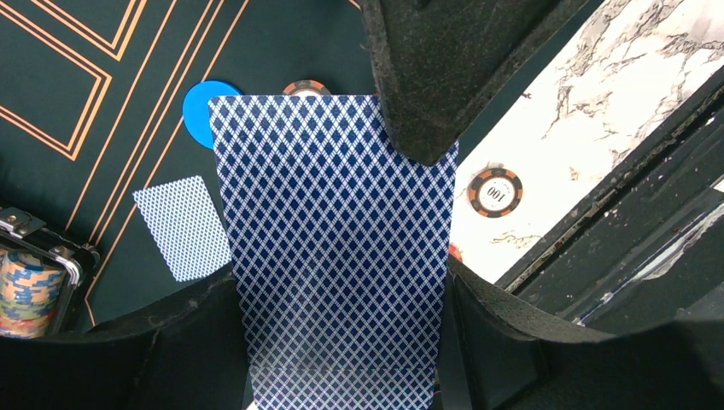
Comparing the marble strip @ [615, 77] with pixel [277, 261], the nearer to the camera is pixel [277, 261].
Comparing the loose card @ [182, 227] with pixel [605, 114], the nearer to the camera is pixel [605, 114].
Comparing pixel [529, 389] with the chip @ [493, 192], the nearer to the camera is pixel [529, 389].
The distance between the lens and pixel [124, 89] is 26.9 cm.
